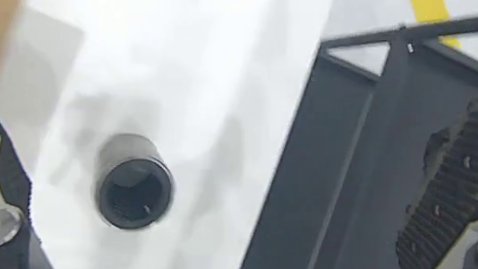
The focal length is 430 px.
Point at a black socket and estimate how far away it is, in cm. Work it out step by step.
Location: (135, 194)
Edge pixels: (95, 182), (173, 182)
Size in pixels = 173 - 95 = 78 px
Real size ~ 4.7 cm
Depth = focal length * real size / size in pixels = 430 * 4.7 / 78 = 25.9 cm
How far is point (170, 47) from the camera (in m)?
0.330
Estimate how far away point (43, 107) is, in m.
0.310
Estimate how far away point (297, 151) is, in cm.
90.4
